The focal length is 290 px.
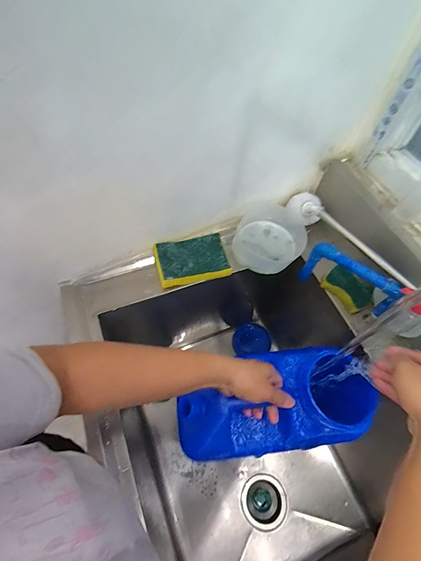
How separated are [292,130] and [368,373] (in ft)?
1.437

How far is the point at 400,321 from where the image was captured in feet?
1.596

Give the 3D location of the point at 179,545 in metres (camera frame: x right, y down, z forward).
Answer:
(-0.071, 0.619, 0.681)

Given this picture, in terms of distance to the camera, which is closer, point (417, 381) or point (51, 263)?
point (417, 381)

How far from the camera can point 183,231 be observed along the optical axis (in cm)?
62.1

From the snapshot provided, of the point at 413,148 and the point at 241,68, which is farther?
the point at 413,148

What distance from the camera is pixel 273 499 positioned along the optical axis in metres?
0.745

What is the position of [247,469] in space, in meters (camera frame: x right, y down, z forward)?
(0.098, 0.497, 0.765)

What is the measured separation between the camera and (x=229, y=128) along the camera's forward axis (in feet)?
1.541

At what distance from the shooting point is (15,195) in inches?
15.41

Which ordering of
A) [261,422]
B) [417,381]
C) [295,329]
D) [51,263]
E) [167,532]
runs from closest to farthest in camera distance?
[417,381] → [261,422] → [51,263] → [167,532] → [295,329]

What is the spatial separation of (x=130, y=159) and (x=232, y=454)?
489 millimetres

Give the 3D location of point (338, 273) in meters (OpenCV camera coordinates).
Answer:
(0.281, -0.014, 0.638)

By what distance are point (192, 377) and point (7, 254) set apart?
375 mm

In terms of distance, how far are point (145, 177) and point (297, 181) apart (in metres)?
0.368

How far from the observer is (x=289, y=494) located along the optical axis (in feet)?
2.463

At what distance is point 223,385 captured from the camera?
0.412 m

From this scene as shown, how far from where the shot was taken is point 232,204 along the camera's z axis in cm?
63.6

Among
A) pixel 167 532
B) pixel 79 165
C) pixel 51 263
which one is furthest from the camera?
pixel 167 532

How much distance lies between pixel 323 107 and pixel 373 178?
0.688 feet

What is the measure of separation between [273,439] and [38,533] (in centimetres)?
36.8

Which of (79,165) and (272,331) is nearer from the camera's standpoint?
(79,165)

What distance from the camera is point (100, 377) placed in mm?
326
